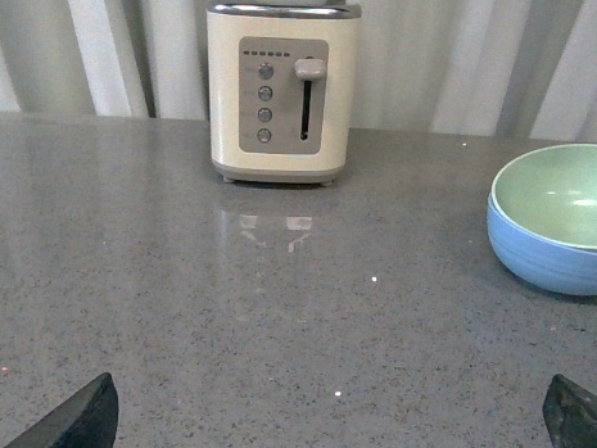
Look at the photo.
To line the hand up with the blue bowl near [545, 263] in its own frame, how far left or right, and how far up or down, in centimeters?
right by 18.6; down by 10.3

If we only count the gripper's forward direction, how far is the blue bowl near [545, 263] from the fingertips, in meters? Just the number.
0.252

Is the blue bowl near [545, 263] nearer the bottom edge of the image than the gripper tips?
no

